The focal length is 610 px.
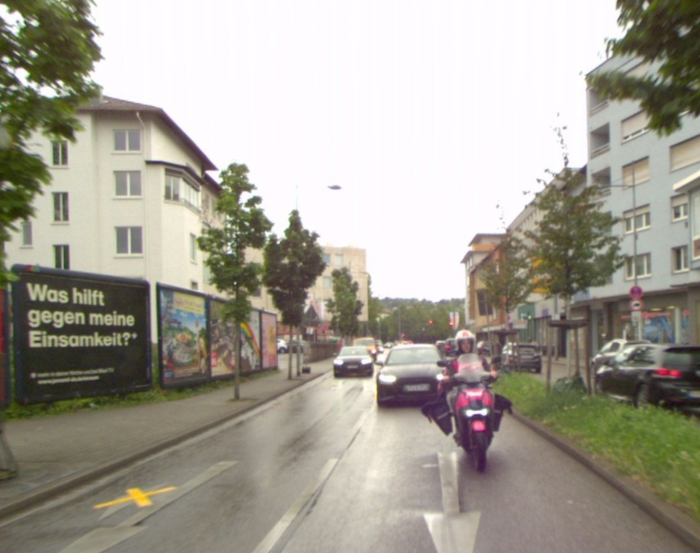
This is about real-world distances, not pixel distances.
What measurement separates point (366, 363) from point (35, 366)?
17170 millimetres

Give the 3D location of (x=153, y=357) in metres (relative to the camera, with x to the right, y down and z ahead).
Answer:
(-5.33, 2.35, 17.74)

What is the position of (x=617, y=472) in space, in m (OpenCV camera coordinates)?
(2.98, 2.16, 6.29)

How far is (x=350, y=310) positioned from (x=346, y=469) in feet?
146

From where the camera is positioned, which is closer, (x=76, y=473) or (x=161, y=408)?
(x=76, y=473)

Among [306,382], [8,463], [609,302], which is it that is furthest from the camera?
[609,302]

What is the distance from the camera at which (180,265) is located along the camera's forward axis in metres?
47.5

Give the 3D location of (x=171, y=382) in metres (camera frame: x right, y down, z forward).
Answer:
(-4.70, 2.95, 17.04)

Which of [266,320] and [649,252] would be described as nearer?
[266,320]

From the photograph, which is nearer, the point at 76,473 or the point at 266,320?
the point at 76,473

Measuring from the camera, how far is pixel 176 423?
43.2ft

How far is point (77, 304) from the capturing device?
1436 centimetres

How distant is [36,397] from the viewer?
13285 mm

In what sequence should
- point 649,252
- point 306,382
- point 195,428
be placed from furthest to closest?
point 649,252
point 306,382
point 195,428

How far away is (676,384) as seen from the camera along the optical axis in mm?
10223

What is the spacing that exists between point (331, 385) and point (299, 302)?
12.5ft

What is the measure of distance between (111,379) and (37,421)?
2.09 metres

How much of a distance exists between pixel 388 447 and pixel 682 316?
1090 inches

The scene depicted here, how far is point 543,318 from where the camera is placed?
180 ft

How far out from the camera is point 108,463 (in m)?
9.07

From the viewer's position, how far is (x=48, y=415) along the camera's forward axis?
533 inches

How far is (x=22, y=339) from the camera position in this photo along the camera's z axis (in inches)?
518

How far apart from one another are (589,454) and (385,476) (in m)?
2.58
